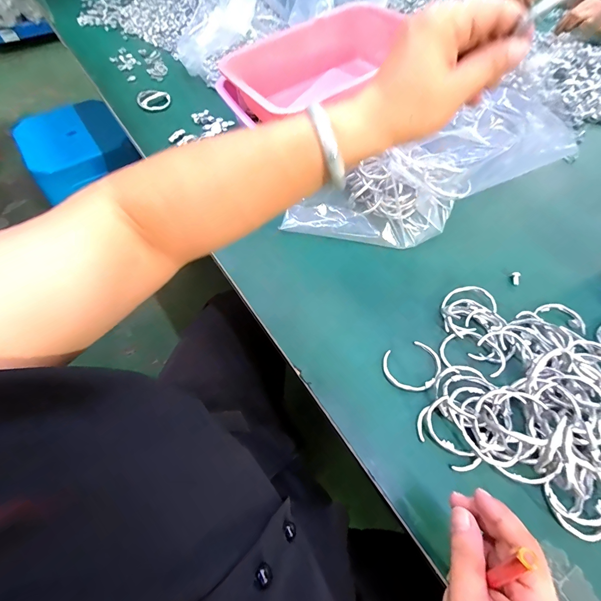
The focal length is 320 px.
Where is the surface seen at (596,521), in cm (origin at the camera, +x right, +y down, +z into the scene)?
(27.9, 20.7, 31.1)

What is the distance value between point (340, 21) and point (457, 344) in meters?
0.575

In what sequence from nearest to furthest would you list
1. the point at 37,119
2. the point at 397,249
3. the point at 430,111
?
the point at 430,111, the point at 397,249, the point at 37,119

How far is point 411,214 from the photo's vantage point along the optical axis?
473 mm

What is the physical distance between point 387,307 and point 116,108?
690mm

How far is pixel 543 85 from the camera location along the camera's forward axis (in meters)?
0.638

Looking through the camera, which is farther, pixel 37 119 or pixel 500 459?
pixel 37 119

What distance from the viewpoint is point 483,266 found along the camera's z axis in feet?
1.496

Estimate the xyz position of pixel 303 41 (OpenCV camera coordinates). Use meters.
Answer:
(0.007, -0.451, 0.550)

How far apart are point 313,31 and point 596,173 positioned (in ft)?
1.843

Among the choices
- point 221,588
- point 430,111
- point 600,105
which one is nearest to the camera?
point 221,588

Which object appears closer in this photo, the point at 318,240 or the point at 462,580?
the point at 462,580

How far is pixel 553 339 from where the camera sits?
38.6 cm

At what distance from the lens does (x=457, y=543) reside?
23.4 cm

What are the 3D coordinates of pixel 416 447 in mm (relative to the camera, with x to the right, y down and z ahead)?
(121, 152, 341)

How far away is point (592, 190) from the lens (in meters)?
0.551

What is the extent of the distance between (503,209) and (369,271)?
25.4 centimetres

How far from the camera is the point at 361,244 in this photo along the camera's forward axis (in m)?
0.465

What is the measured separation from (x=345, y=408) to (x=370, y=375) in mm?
48

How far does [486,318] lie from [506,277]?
0.281 ft

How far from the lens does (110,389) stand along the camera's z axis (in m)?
0.204

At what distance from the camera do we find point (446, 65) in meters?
0.195

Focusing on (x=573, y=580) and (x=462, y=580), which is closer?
(x=462, y=580)
